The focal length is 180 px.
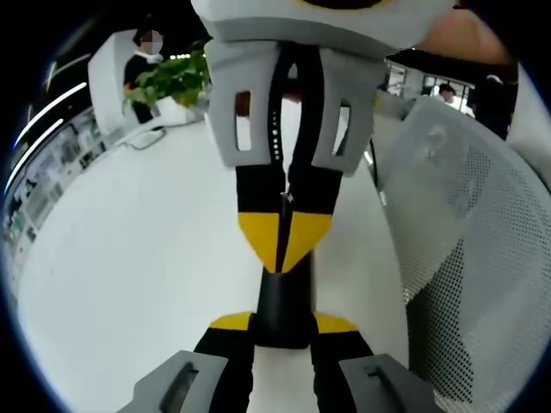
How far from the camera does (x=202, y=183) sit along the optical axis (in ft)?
0.800

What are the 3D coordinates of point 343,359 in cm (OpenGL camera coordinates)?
(2.3, -5.3, -5.3)

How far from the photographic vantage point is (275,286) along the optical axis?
12.9 cm

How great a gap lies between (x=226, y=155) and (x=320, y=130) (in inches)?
1.74

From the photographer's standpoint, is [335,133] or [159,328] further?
[159,328]

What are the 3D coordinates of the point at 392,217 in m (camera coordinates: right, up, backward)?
(0.143, 0.007, -0.213)

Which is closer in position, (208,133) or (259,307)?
(259,307)

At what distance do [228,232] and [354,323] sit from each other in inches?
5.69

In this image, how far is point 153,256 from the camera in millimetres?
158

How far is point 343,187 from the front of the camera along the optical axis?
0.229 meters

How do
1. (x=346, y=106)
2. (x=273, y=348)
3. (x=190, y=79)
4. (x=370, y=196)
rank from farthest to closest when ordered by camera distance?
(x=190, y=79)
(x=370, y=196)
(x=273, y=348)
(x=346, y=106)

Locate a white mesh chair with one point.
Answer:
(482,258)

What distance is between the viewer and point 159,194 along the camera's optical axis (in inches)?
9.13

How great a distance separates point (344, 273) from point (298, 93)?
14.4cm

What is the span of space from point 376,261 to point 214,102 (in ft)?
0.566

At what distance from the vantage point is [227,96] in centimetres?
6.3

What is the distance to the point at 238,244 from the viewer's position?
0.561ft

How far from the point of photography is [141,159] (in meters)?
0.349
